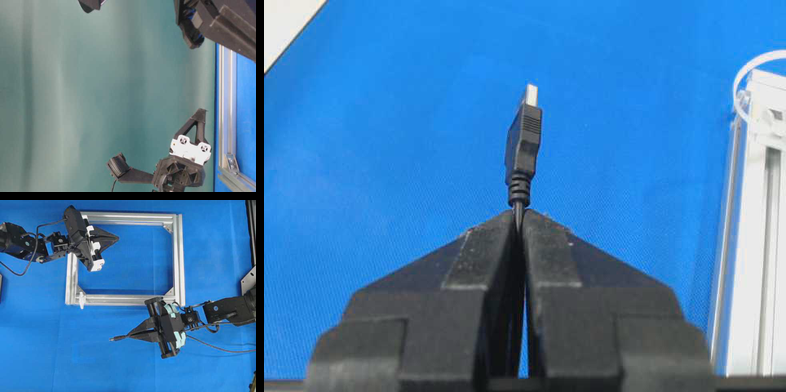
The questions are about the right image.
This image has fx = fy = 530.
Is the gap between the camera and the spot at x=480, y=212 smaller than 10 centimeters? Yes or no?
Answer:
No
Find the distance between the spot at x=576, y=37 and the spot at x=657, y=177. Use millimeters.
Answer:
That's roughly 121 millimeters.
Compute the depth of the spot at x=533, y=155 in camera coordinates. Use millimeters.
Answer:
Estimated at 145 millimeters.
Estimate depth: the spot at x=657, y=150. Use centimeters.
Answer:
Around 30.9 centimeters.
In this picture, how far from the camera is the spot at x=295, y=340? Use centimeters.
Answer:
Looks like 23.3 centimeters.
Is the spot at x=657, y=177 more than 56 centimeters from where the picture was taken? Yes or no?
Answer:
No
